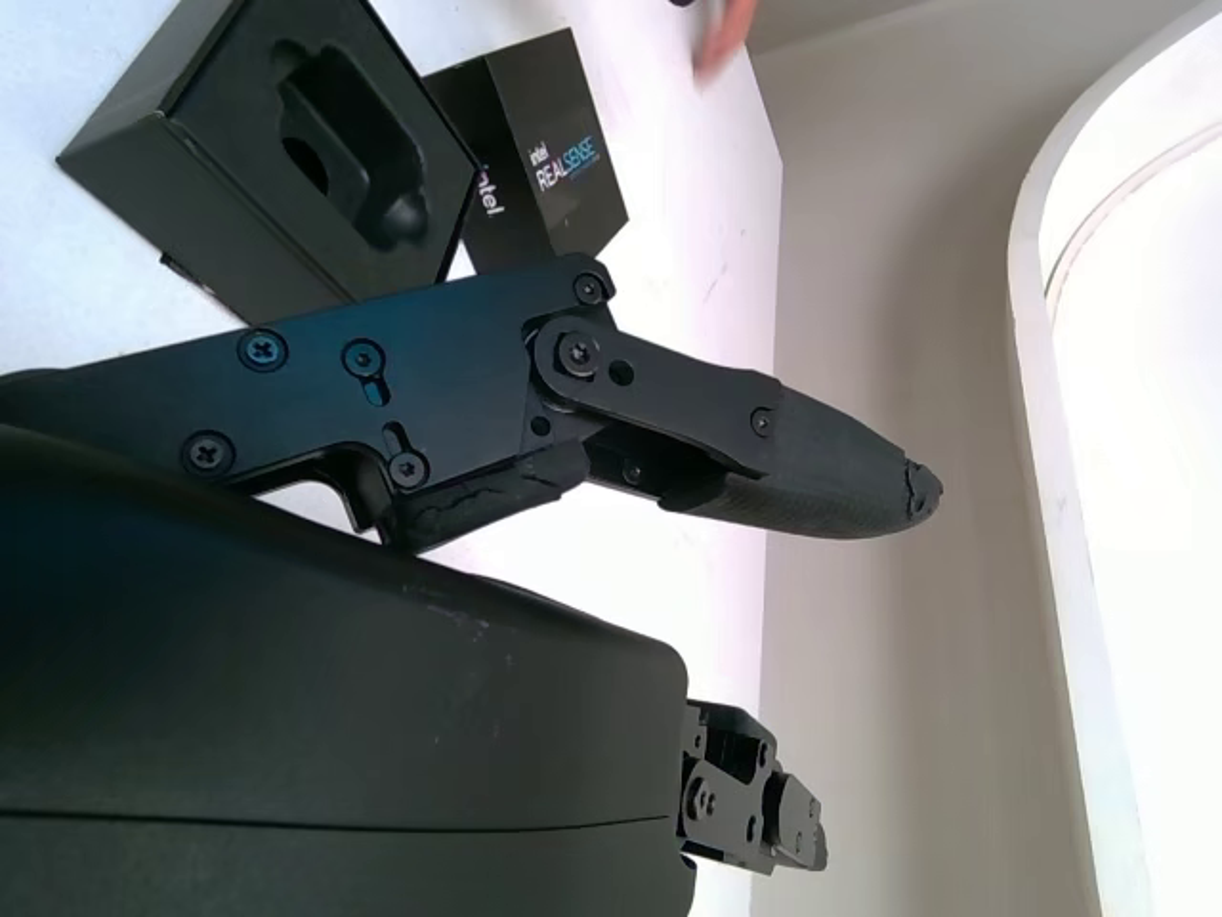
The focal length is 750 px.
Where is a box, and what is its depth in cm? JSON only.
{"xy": [270, 142], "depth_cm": 17.4}
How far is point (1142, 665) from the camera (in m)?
0.538
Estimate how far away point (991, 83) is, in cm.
85.2
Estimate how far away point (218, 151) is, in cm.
16.2
